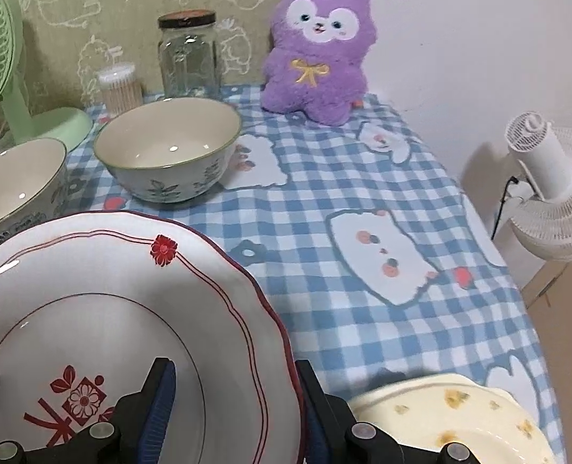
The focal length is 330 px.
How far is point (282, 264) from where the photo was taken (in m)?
0.25

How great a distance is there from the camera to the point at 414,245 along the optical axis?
0.28 m

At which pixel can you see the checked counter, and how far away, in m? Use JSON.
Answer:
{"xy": [365, 218], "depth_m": 0.295}

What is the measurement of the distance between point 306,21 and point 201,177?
0.888ft

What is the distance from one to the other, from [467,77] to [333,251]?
511 mm

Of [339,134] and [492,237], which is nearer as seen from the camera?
[339,134]

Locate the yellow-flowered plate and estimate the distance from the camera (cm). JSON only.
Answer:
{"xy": [471, 431], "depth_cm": 13.5}

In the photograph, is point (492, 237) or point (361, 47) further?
point (492, 237)

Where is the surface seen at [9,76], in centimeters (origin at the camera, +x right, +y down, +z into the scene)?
(-27.1, -18.3, 22.3)

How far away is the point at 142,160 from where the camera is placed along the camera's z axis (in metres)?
0.28

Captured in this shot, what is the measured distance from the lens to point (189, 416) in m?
0.10

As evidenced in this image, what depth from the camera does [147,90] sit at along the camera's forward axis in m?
0.45

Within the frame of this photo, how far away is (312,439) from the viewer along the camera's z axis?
3.05 inches

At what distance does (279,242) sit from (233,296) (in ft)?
0.49

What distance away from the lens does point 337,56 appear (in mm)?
364

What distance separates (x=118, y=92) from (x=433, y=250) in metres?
0.42

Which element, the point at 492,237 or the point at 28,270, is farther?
the point at 492,237

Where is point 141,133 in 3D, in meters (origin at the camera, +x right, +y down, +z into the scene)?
(-0.132, -0.098, 0.280)

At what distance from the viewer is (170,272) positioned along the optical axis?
0.411ft
